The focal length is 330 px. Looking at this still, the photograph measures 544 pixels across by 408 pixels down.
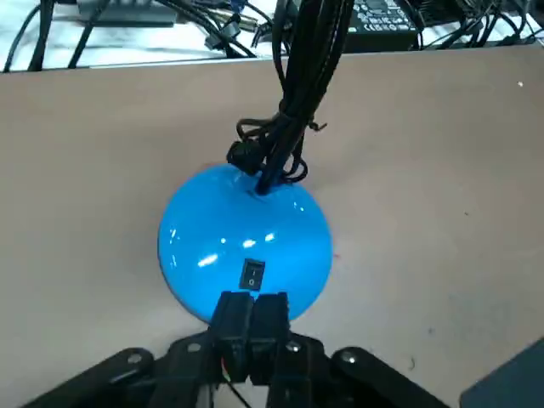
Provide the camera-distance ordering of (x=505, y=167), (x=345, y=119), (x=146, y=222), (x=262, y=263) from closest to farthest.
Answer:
(x=262, y=263) → (x=146, y=222) → (x=345, y=119) → (x=505, y=167)

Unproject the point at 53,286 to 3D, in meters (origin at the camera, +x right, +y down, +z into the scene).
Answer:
(-0.147, 0.053, 0.217)

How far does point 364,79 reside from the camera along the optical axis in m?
0.40

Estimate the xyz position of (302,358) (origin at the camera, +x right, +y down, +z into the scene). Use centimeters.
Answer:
(0.8, 4.3, 9.4)

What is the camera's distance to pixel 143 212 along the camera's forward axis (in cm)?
25.6

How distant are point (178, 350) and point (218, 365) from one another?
0.02 m

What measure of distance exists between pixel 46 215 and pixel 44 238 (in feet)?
0.06

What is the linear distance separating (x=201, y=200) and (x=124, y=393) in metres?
0.18

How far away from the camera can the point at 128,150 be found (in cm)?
27.6

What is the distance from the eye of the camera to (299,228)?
27.8cm

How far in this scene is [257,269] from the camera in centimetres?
22.2

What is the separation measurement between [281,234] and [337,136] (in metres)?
0.14

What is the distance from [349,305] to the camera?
0.884 ft

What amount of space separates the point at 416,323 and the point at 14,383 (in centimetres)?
28.7

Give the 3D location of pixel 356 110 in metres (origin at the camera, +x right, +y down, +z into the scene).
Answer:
(0.094, -0.111, 0.376)

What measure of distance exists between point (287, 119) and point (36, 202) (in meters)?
0.19

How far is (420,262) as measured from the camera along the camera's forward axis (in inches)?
12.12

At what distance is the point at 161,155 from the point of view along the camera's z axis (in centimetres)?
28.2

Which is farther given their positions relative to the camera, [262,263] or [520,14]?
[520,14]

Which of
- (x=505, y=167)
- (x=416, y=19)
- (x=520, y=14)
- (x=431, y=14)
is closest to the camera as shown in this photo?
(x=505, y=167)

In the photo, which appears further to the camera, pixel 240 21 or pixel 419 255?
pixel 240 21

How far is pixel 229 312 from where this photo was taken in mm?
125
